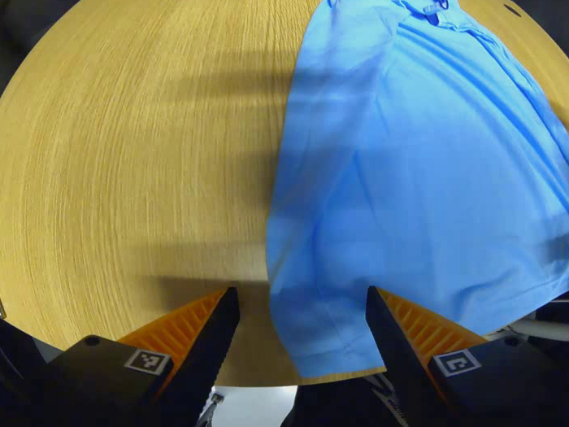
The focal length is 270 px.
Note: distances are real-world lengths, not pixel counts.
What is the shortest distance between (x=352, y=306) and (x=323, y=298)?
0.02 m

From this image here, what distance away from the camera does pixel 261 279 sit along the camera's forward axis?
158mm

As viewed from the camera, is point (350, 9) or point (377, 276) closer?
point (377, 276)

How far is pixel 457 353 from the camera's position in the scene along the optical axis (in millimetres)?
67

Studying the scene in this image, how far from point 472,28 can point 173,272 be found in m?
0.44

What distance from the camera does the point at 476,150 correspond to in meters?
0.17

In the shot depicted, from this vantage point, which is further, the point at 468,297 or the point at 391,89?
the point at 391,89

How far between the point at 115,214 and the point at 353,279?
0.17 m

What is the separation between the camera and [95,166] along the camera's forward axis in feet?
0.54

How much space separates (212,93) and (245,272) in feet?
0.48

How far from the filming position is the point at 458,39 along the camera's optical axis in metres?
0.18

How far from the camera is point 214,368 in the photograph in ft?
0.35

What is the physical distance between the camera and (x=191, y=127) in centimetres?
16.9

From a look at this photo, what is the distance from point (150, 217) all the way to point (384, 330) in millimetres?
161

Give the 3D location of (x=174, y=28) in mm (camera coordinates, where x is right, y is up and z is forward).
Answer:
(-118, 206, 181)

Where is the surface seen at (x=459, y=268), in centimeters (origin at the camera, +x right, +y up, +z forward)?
(12.3, -4.8, 15.2)

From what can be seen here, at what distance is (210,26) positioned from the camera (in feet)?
0.60

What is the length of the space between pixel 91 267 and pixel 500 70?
0.46m

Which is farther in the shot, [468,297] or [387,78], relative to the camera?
[387,78]

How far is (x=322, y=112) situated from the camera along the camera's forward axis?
167 millimetres

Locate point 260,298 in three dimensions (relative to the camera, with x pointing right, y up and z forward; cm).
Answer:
(-1.6, -6.2, 15.7)
